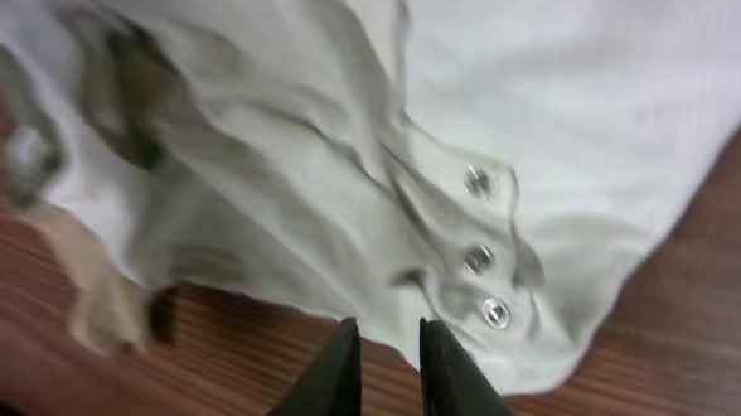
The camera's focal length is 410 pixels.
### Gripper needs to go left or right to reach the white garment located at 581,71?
Right.

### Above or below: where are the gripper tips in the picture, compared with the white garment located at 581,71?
Below.

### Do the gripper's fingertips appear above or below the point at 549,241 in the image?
Below.

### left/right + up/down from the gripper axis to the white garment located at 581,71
5.6 centimeters to the right, 5.1 centimeters up.

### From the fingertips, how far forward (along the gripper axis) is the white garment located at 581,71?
~5.9 centimeters.

